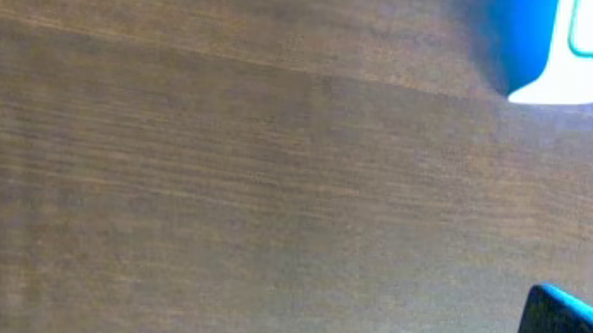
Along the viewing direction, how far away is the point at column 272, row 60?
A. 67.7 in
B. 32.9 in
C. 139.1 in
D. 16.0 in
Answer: D. 16.0 in
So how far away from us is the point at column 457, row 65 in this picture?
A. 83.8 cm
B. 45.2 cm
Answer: B. 45.2 cm
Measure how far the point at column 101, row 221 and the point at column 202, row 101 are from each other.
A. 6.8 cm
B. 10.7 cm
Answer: B. 10.7 cm
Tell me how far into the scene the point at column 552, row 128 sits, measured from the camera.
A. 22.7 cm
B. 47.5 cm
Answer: B. 47.5 cm
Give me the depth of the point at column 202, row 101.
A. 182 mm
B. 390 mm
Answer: B. 390 mm
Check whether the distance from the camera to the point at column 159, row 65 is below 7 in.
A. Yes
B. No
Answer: B. No
